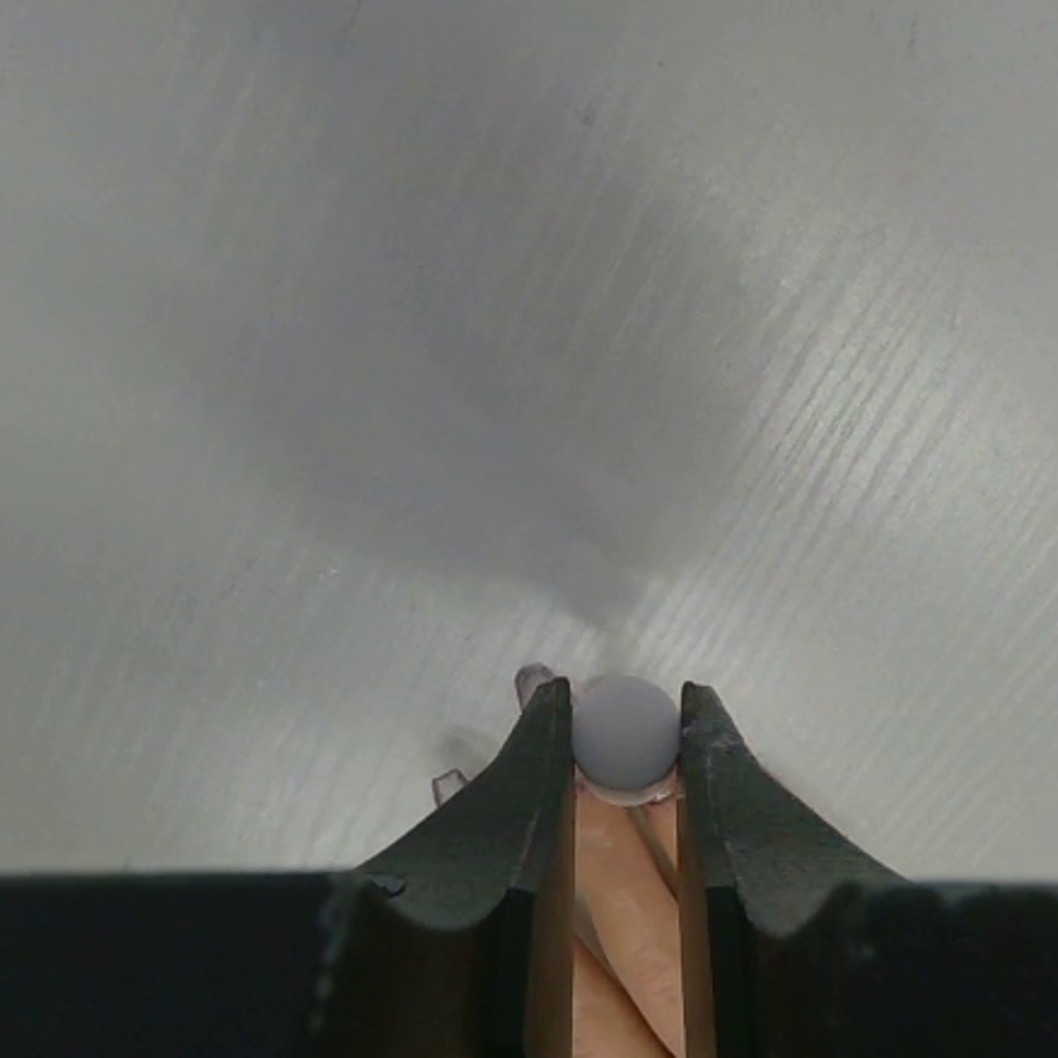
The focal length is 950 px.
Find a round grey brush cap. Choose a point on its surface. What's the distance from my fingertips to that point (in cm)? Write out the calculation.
Where the fingertips would meet: pixel (630, 704), depth ≈ 14.9 cm
Round grey brush cap: pixel (624, 713), depth ≈ 13.0 cm
Forward = object depth − fingertip depth = 13.0 − 14.9 = -1.9 cm
Right of the fingertips ≈ -0.1 cm
Down from the fingertips ≈ -0.1 cm
Straight-line distance = √(forward² + right² + down²) = √((-1.9)² + (-0.1)² + (-0.1)²) = 1.9 cm
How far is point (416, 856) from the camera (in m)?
0.082
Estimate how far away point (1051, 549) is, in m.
0.173
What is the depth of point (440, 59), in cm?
13.2
